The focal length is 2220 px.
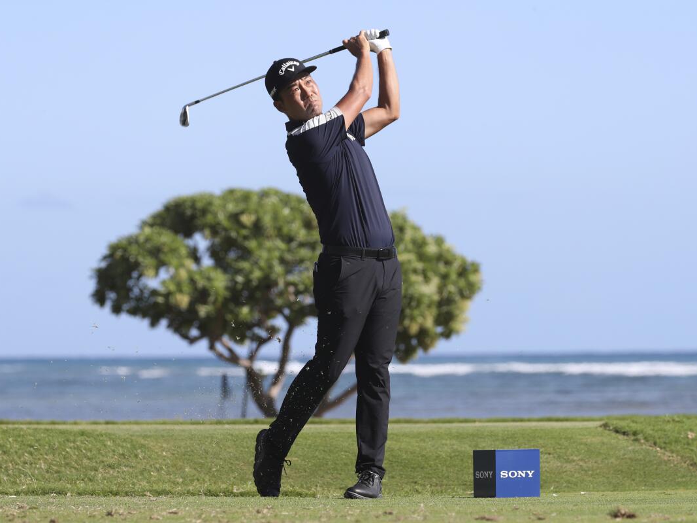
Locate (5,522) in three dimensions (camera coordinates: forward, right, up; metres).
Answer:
(10.47, -1.62, -1.23)

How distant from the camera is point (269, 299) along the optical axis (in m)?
44.9

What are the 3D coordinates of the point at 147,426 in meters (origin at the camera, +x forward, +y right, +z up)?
(25.25, -2.29, -1.88)

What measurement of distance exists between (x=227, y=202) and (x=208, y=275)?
2.35 meters

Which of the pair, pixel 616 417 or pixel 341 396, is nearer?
pixel 616 417

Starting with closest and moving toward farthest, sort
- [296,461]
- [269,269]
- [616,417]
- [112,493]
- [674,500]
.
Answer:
[674,500] < [112,493] < [296,461] < [616,417] < [269,269]

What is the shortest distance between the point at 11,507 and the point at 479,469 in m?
3.34

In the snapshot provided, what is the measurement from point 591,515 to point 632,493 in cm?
458

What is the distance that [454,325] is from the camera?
47.5 meters

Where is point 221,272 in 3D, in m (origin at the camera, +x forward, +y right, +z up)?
(44.72, -2.57, -0.23)

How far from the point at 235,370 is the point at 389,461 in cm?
2945

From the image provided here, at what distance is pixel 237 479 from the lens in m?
19.7

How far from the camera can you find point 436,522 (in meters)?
9.95

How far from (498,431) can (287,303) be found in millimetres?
21289

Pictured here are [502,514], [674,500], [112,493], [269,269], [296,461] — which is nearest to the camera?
[502,514]

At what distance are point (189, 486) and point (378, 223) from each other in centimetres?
641

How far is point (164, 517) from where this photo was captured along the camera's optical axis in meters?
10.6

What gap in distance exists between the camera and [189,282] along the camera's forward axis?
146 ft

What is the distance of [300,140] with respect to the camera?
12562 millimetres

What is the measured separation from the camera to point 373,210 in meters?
12.8

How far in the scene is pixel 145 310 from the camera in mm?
45495

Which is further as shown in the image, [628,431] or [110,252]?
[110,252]

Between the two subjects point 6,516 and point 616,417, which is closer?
point 6,516
